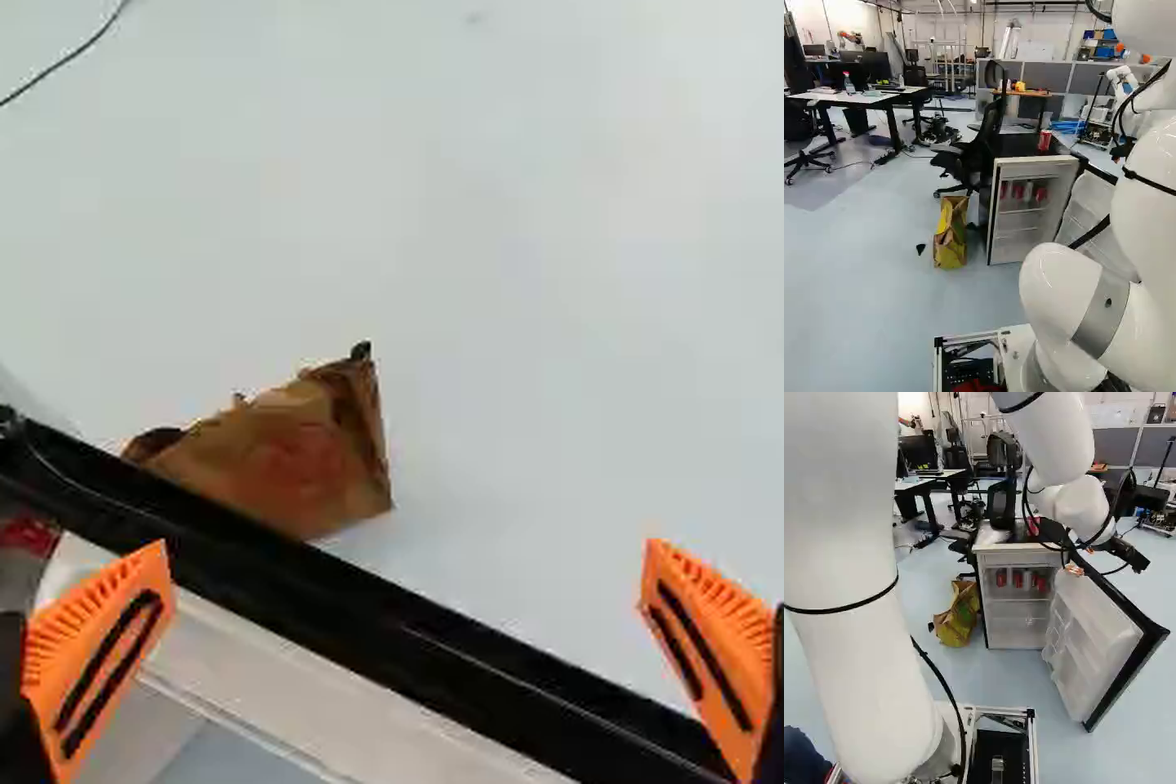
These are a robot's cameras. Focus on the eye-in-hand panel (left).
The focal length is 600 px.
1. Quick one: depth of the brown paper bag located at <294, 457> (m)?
roughly 0.941 meters
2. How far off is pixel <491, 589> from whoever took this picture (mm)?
roughly 1029 millimeters
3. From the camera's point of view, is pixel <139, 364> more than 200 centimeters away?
no
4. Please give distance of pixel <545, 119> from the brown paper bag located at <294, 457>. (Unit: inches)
roughly 48.4 inches
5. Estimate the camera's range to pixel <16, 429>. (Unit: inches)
roughly 11.5 inches
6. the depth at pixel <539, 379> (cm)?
roughly 124.9 centimeters
